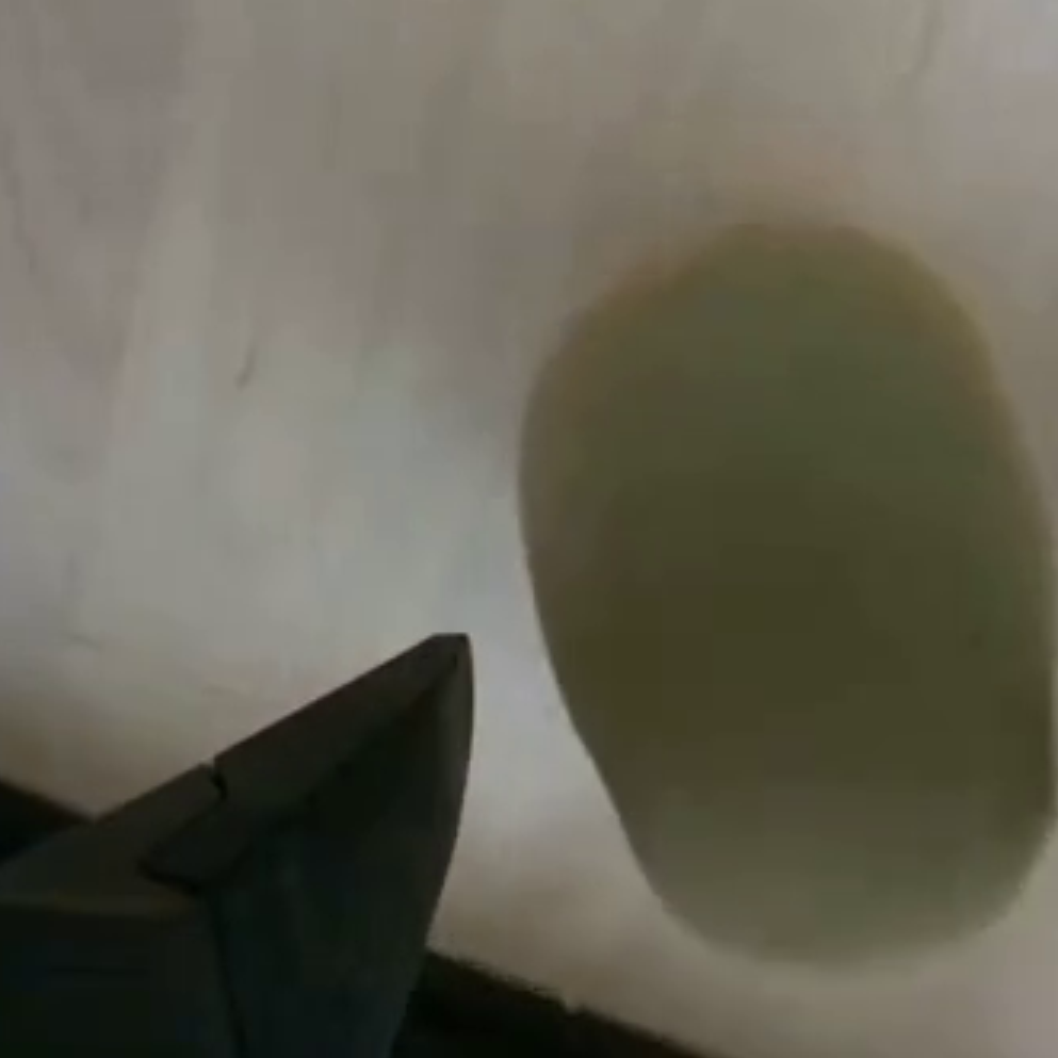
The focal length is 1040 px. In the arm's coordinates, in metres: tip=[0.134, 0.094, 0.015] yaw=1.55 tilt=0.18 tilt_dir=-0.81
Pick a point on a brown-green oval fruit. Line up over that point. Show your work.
Brown-green oval fruit: pixel (784, 522)
Going straight down, the gripper lands at: (768, 651)
Gap right in the picture ≈ 0.001 m
Gap up in the picture ≈ 0.011 m
Picture right, in the arm's axes = (cos(yaw), sin(yaw)) = (cos(1.55), sin(1.55)) = (0.021, 1.000)
Picture up, in the arm's axes = (-sin(yaw), cos(yaw)) = (-1.000, 0.021)
Move = gap right × picture right + gap up × picture up = 0.001 × (0.021, 1.000) + 0.011 × (-1.000, 0.021) = (-0.011, 0.001) m
Goal = tip + move = (0.134, 0.094) + (-0.011, 0.001) = (0.123, 0.095) m
Length of the move = √((-0.011)² + 0.001²) = 0.011 m
Lined up already (within 0.02 m)? 0.011 < 0.02, so yes
